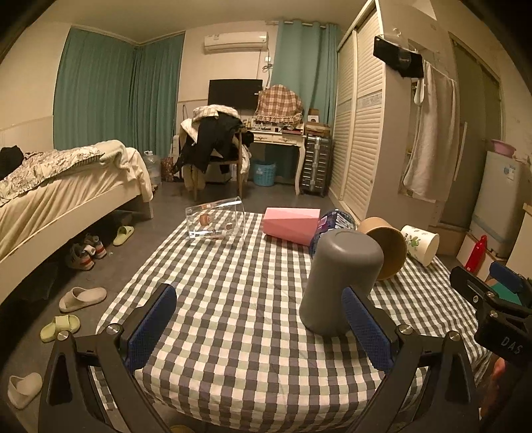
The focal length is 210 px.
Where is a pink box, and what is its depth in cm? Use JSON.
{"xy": [291, 226], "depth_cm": 34.4}
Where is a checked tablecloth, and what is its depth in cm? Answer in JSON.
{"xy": [239, 299], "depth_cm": 23.6}
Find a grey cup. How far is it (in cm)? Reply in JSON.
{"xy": [339, 279], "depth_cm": 16.3}
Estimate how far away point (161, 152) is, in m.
2.883
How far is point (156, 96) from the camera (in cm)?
250.1
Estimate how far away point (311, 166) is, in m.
2.234
